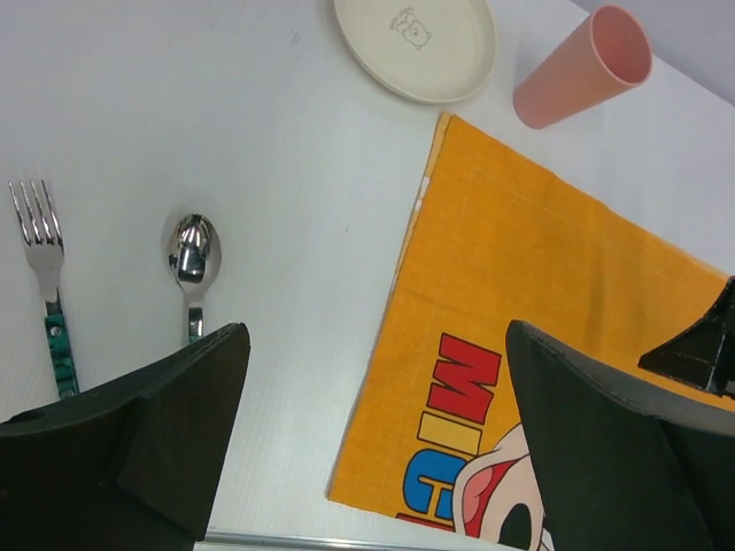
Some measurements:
**If the cup gets towed away from the middle of the image, which side goes first, right or left? Return JSON.**
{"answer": "right"}

**Moving the cup away from the photo's centre by pulling: which side is the puller on, left or right? Return JSON.**
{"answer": "right"}

